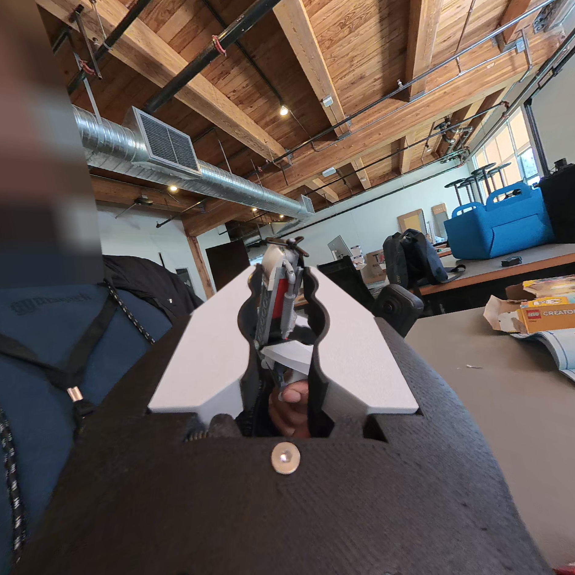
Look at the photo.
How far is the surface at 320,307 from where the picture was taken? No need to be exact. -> 0.10 meters
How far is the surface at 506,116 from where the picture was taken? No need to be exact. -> 4.76 meters
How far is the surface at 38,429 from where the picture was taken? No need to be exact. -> 0.20 meters
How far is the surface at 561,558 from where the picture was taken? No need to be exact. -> 0.15 meters
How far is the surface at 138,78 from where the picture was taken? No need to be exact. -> 2.62 meters
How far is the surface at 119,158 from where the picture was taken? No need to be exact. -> 2.27 meters
